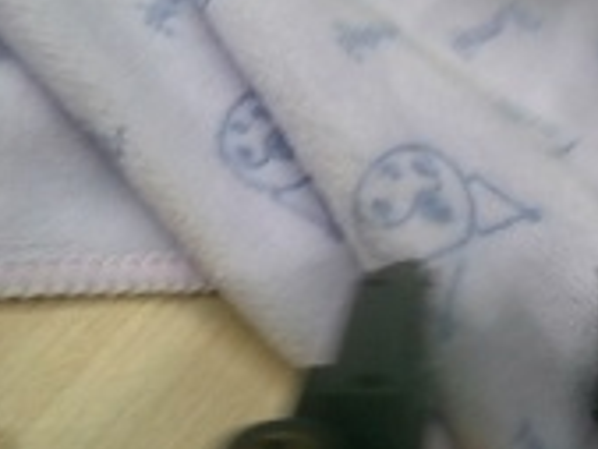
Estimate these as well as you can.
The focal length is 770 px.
Question: From where this photo was taken, how far away is the surface at (596, 256), in inches? Format: JSON
Answer: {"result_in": 4.2}

Question: Camera distance of the surface at (323, 210), in inches? Format: JSON
Answer: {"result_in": 4.5}

Question: Which is closer: the surface at (514, 12), the surface at (107, 139)? Format: JSON
Answer: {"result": "surface at (107, 139)"}

Question: what depth is the surface at (578, 47) at
(Unit: inches) Format: JSON
Answer: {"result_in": 6.7}

Question: How far does the surface at (238, 121) lie from the point of view of this shot, in inches? Format: JSON
Answer: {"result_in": 4.8}

